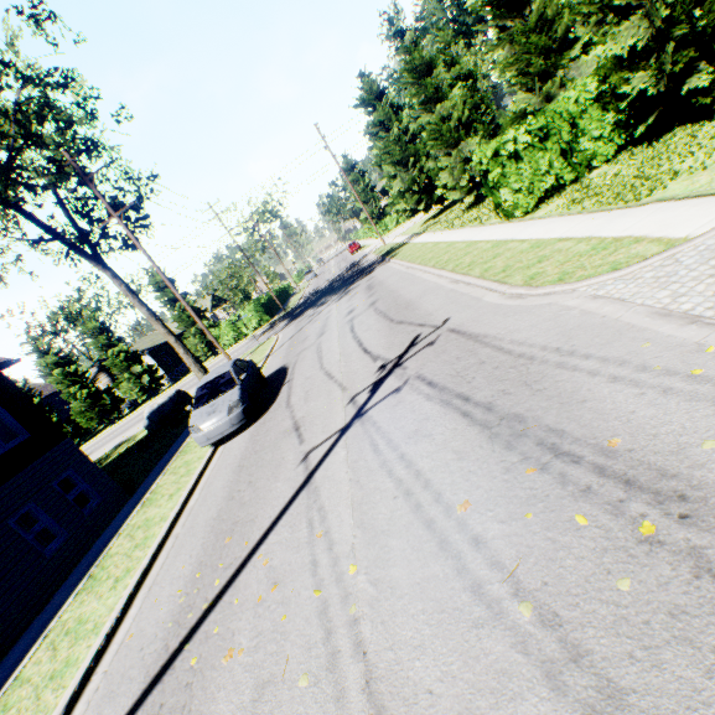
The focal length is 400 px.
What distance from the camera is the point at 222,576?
5.69 metres

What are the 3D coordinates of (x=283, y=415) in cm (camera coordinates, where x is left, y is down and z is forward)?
(201, 160, 1073)

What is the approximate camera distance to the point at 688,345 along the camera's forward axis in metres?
4.26

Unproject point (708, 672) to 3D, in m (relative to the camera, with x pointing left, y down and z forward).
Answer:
(-1.92, 1.72, 2.08)

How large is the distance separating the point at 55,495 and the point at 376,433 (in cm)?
1324

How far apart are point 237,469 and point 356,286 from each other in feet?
58.7

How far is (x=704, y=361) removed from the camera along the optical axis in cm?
394

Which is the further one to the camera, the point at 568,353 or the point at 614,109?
the point at 614,109

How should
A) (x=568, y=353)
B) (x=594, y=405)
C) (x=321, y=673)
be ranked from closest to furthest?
(x=321, y=673), (x=594, y=405), (x=568, y=353)

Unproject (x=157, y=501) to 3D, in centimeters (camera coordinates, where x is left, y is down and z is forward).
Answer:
(517, 375, 1026)

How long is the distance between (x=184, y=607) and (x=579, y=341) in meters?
6.76

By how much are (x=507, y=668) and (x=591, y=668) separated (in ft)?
1.77

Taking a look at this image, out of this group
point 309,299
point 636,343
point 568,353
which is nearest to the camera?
point 636,343

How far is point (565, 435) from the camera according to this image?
4.17 metres

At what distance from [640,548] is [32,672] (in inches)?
347

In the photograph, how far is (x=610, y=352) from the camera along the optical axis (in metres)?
4.94

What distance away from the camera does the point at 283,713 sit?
10.9ft

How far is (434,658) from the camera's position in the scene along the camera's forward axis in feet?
9.78

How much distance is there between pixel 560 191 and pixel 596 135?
6.52ft

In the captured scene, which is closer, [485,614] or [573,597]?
[573,597]

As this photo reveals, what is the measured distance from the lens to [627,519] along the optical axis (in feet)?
9.95

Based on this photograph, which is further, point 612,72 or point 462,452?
point 612,72

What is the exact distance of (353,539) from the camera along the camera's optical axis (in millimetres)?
4711
